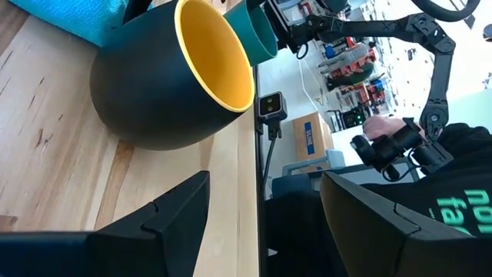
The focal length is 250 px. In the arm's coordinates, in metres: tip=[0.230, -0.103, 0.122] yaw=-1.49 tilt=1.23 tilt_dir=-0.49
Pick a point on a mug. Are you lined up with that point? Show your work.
Mug: at (173, 85)
Spot straight below the gripper: (94, 227)
Offset right in the image ≈ -0.024 m, after correcting for the viewing angle (in raw pixels, the point is right of the landing spot)
Offset up in the image ≈ 0.069 m
Image right, in the arm's axes = (cos(yaw), sin(yaw)) = (cos(-1.49), sin(-1.49)) = (0.081, -0.997)
Image up, in the arm's axes = (-sin(yaw), cos(yaw)) = (0.997, 0.081)
Move = offset right * image right + offset up * image up = -0.024 * (0.081, -0.997) + 0.069 * (0.997, 0.081) = (0.067, 0.030) m
Goal = tip + move = (0.230, -0.103) + (0.067, 0.030) = (0.297, -0.073) m
Distance to move = sqrt(0.067^2 + 0.030^2) = 0.073 m
Lined up (within 0.02 m)? 0.073 >= 0.02, so no
